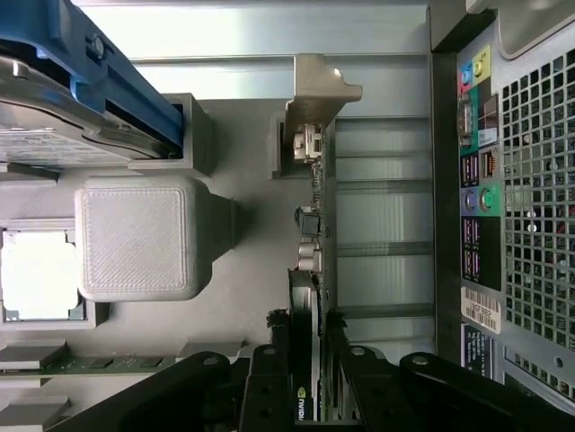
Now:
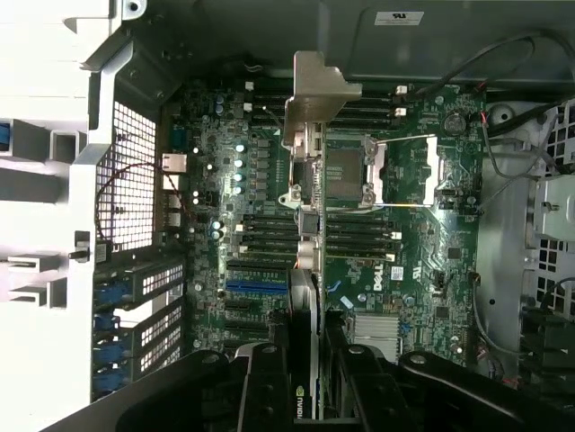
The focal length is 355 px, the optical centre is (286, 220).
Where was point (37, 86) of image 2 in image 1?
[181, 43]
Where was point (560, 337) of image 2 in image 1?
out of view
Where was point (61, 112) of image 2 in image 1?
[230, 85]
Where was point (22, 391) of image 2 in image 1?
out of view
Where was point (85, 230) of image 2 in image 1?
out of view
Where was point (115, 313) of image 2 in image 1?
out of view
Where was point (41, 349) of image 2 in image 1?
out of view
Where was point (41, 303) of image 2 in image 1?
out of view
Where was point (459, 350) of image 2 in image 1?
out of view
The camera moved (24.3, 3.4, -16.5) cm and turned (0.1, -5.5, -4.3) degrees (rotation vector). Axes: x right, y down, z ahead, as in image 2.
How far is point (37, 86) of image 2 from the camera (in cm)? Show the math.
Match in image 1: (181, 43)
Lens distortion: small
With the camera's turn undone = (181, 43) rotated by (-0.1, 5.5, 4.3) degrees = (230, 42)
Parallax in x = 230 - 37 = 193 px
Pixels from centre = 230 - 286 = -56 px
Depth = (focal length · move right - pixels from centre · move ahead) / parallax = (355 · 24.3 - (-56) · (-16.5)) / 193 = (8626.5 - 924) / 193 = 7702.5 / 193 = 39.9 cm
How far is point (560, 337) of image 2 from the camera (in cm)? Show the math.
Match in image 1: out of view, so can't triangulate
Estimated depth ≈ 26.6 cm
